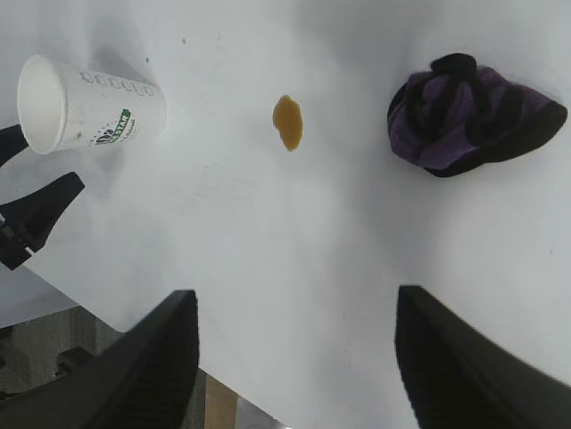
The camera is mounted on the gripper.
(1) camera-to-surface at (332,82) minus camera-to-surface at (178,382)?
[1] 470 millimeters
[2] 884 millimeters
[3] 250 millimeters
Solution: 3
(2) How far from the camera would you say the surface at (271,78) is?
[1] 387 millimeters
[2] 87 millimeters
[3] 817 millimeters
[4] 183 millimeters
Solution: 1
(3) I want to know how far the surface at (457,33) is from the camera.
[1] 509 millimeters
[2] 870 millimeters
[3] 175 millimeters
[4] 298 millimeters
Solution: 4
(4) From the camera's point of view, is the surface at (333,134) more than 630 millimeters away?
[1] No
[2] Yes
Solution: 1
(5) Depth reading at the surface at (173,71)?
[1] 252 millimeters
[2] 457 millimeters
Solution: 2
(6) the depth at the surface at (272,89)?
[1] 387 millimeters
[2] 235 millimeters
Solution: 1
